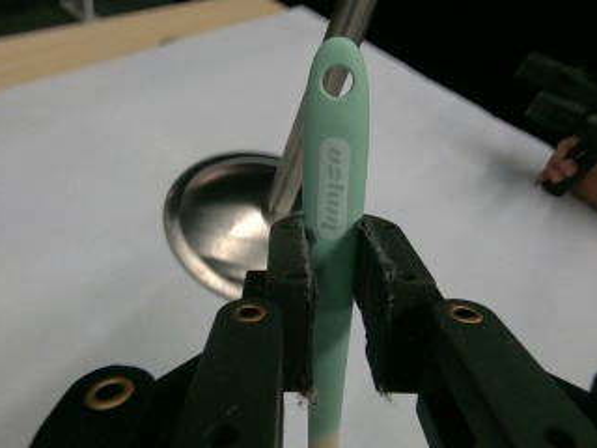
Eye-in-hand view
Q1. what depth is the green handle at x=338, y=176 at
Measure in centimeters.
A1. Approx. 9.5 cm

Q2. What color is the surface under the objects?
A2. White or light grey

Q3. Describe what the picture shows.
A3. A black gripper holds a light green handle upright between its jaws, with a round, shiny metal piece attached to a metal rod behind it on a white surface.

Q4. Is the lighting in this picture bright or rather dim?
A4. Rather dim

